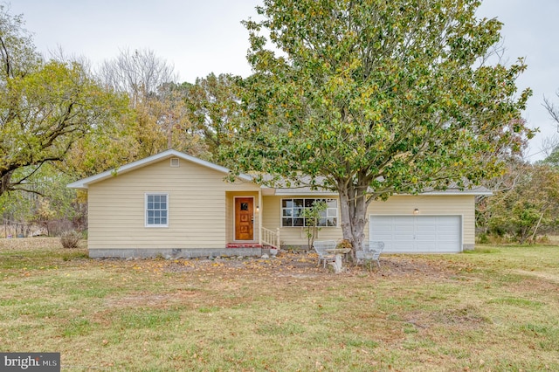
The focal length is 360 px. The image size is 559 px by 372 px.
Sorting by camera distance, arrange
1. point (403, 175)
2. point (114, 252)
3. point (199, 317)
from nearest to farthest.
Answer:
point (199, 317), point (403, 175), point (114, 252)

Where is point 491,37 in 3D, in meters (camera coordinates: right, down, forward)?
(5.62, -3.95, 9.55)

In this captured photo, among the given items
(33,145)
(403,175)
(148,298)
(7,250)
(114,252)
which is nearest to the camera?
(148,298)

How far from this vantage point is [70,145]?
41.8 ft

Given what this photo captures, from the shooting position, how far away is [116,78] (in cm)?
2414

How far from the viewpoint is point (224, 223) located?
1369 cm

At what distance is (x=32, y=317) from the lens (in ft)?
18.8

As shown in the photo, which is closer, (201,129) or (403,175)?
(403,175)

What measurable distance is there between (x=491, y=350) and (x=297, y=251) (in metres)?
11.3

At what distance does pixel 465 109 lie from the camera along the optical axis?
378 inches

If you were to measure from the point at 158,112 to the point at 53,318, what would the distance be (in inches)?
741

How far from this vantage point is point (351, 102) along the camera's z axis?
27.5ft

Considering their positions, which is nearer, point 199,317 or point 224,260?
point 199,317

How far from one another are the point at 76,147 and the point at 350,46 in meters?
10.8

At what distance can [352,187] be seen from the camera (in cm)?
1140

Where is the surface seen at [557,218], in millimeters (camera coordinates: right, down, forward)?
(15582, 1835, 20188)

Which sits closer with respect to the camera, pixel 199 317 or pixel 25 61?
pixel 199 317

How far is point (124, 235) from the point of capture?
1357 centimetres

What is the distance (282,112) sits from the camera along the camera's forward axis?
1080 cm

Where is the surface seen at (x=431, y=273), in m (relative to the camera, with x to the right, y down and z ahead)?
(4.27, 2.47, 10.16)

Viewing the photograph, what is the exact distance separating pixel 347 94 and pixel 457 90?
284 cm

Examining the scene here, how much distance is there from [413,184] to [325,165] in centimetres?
275

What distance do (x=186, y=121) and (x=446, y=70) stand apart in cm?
1678
